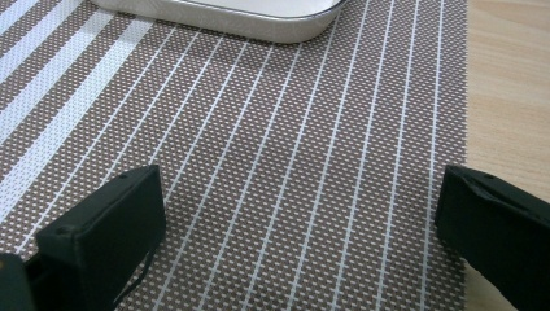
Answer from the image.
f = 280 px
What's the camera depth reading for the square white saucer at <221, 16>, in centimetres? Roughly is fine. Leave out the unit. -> 12
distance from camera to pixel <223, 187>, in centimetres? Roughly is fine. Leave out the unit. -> 10
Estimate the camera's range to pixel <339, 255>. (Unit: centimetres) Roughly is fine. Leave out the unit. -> 9
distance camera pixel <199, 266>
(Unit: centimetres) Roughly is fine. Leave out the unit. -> 9
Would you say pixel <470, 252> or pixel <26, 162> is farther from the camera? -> pixel <26, 162>
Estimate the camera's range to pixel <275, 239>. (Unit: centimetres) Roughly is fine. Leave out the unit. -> 9
